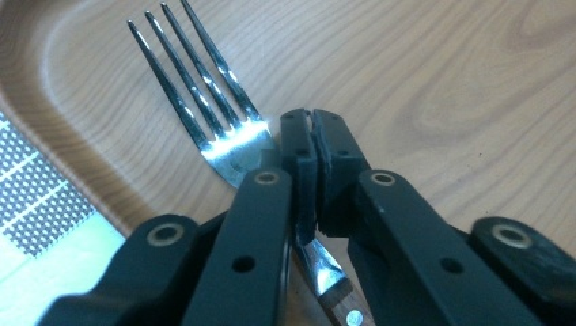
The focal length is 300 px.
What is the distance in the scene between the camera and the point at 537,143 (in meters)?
0.133

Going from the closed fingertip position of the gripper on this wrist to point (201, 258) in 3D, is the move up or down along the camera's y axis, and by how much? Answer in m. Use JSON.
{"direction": "down", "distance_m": 0.025}

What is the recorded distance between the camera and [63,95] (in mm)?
92

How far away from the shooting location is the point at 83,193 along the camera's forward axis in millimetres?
86

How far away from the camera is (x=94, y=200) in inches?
3.42

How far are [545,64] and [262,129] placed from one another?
13.5 centimetres

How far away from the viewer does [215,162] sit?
10.2 centimetres

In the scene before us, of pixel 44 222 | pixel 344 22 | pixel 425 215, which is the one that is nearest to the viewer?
pixel 425 215

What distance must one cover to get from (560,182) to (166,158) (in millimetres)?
171

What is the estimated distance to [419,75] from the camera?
120 millimetres

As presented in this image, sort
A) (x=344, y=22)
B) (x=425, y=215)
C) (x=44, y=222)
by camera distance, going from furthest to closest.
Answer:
(x=344, y=22) → (x=44, y=222) → (x=425, y=215)

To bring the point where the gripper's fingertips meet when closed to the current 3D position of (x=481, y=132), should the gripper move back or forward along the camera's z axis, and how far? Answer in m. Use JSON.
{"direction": "forward", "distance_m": 0.019}

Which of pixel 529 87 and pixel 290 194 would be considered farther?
pixel 529 87

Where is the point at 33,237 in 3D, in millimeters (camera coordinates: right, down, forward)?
(-81, 23, 93)

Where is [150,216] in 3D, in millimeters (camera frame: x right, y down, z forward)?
(-45, 17, 96)

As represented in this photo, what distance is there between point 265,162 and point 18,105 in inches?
2.81

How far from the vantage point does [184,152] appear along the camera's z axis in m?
0.100

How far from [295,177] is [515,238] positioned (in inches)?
2.02

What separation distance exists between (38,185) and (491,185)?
0.171 metres

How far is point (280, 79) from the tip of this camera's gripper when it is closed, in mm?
27

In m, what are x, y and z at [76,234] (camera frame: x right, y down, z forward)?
(-0.069, 0.023, 0.096)

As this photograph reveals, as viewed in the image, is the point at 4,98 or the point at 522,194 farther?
the point at 522,194

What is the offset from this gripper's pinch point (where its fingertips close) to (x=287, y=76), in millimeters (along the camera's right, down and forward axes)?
(-5, -27, 1)

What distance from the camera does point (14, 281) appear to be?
0.300 ft

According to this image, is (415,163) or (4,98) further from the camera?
(415,163)

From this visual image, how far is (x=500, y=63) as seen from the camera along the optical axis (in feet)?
0.424

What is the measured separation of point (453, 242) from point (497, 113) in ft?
0.327
